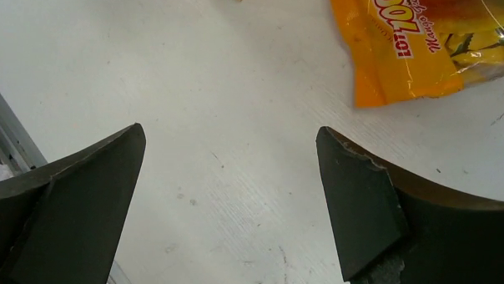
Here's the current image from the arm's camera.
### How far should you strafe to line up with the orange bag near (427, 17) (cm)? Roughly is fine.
15 centimeters right, approximately.

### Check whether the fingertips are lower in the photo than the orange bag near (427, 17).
Yes.

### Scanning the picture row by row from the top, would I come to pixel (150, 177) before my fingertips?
No.

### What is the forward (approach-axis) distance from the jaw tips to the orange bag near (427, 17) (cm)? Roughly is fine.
Around 13 centimeters to go.

